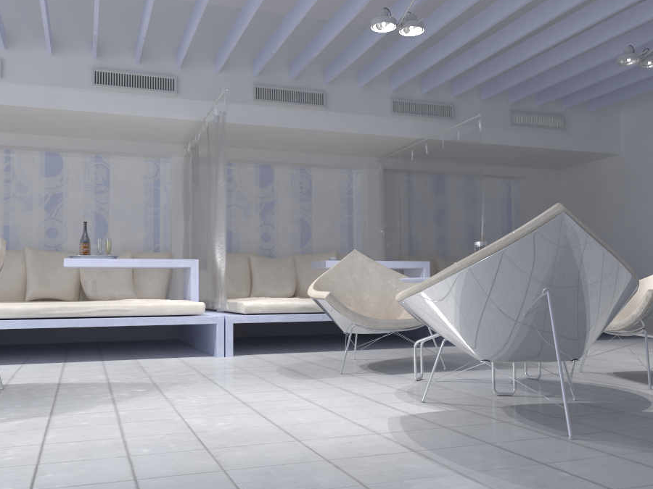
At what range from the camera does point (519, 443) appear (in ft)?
6.51

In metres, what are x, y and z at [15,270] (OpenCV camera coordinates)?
(-2.87, 0.24, 5.87)

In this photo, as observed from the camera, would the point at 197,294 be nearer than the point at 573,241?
No

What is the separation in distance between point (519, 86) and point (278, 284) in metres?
3.24

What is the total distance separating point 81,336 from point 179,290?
1037 millimetres

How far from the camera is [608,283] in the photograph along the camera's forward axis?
7.43 feet

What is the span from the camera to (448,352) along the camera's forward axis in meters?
4.89

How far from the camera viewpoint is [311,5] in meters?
4.49

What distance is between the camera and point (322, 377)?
11.5 feet

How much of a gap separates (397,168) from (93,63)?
322cm

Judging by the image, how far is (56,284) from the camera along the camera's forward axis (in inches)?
235

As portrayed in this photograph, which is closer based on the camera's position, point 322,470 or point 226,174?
point 322,470

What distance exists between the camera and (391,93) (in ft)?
21.1

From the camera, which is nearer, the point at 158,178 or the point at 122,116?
the point at 122,116

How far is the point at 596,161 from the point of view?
25.5 feet

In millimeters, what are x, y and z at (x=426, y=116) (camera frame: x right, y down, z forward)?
(1003, -1292, 6525)

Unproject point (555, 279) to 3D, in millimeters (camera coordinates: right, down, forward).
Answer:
(777, 119, 2202)

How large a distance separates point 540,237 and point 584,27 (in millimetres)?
3494

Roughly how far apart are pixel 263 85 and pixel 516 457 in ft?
15.5

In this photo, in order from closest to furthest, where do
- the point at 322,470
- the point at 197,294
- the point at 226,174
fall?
1. the point at 322,470
2. the point at 226,174
3. the point at 197,294

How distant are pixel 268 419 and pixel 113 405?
0.75 m

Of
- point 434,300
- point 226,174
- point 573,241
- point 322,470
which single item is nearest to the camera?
point 322,470

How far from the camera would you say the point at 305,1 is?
4.55 m
